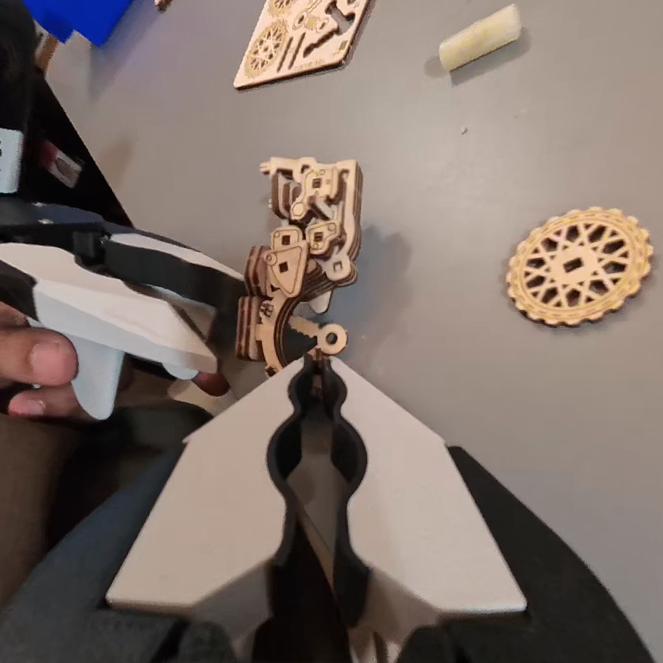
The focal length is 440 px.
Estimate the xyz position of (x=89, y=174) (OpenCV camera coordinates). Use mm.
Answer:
(-543, -336, 1041)

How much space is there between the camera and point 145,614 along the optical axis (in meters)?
0.056

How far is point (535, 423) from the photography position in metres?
0.116

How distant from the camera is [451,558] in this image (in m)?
0.066

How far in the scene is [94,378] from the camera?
16.6cm

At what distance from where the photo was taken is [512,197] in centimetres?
14.8

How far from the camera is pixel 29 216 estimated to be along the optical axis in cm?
20.1

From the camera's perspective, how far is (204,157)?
0.287 m

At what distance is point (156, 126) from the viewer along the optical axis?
34.9 cm

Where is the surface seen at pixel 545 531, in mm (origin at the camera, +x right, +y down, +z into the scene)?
(37, 35, 72)

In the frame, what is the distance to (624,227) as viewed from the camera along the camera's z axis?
0.121 meters

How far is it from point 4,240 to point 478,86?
0.625 ft

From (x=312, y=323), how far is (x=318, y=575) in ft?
0.288

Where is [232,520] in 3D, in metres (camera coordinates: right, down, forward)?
(-0.017, 0.034, 0.072)
